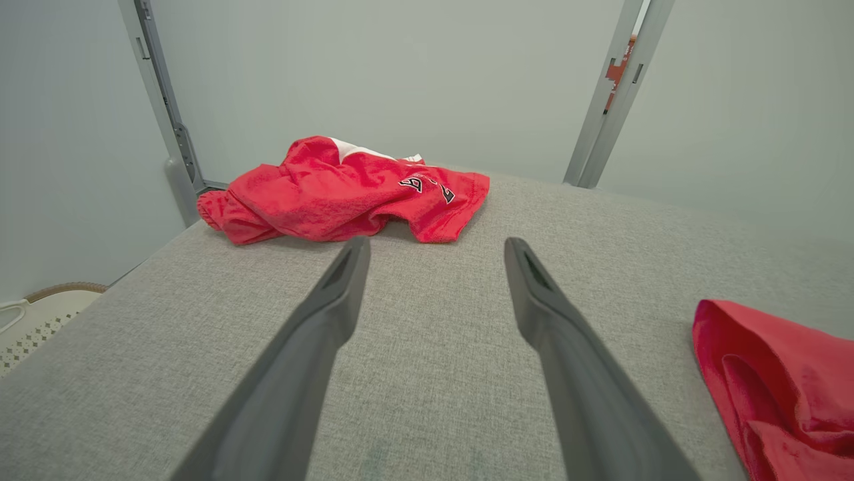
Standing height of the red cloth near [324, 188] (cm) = 4
